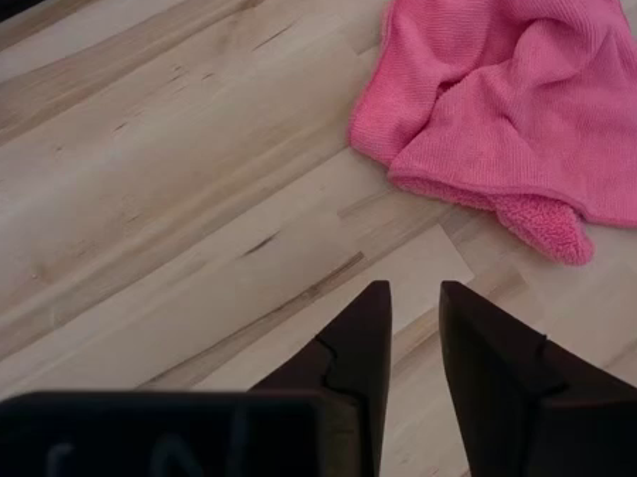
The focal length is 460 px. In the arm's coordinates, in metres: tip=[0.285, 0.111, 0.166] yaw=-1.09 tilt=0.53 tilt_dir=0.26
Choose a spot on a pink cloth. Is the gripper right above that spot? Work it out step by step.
Pink cloth: pixel (504, 116)
Going straight down, the gripper lands at: (355, 307)
Offset right in the picture ≈ 0.086 m
Offset up in the picture ≈ 0.113 m
Picture right, in the arm's axes = (cos(yaw), sin(yaw)) = (cos(-1.09), sin(-1.09)) = (0.462, -0.887)
Picture up, in the arm's axes = (-sin(yaw), cos(yaw)) = (0.887, 0.462)
Move = offset right × picture right + offset up × picture up = 0.086 × (0.462, -0.887) + 0.113 × (0.887, 0.462) = (0.140, -0.024) m
Target = tip + move = (0.285, 0.111) + (0.140, -0.024) = (0.425, 0.087) m
Distance to move = √(0.140² + (-0.024)²) = 0.142 m
Lined up (within 0.02 m)? 0.142 ≥ 0.02, so no
